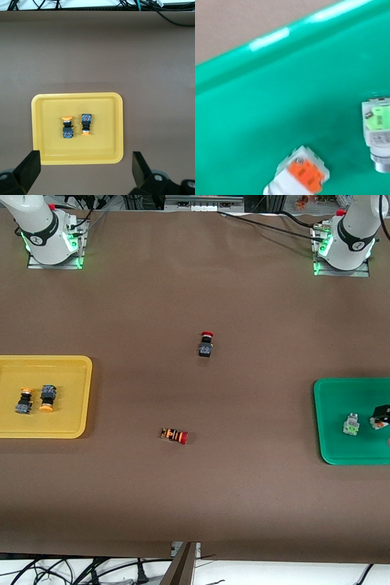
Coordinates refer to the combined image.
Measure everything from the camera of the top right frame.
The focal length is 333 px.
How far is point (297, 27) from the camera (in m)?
0.264
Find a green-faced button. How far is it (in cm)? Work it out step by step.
Pixel: (386, 125)
Opposite edges: (384, 98), (389, 172)
Size in the image = √((389 - 384)² + (172 - 98)²) = 74 px
Physical size ≈ 6.5 cm
Depth = focal length × physical size / size in the image = 333 × 6.5 / 74 = 29.2 cm
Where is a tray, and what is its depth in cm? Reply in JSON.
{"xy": [202, 129], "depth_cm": 31.0}
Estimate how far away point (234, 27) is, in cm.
29.0
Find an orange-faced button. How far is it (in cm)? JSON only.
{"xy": [296, 179], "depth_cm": 28.8}
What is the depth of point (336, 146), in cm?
31.4
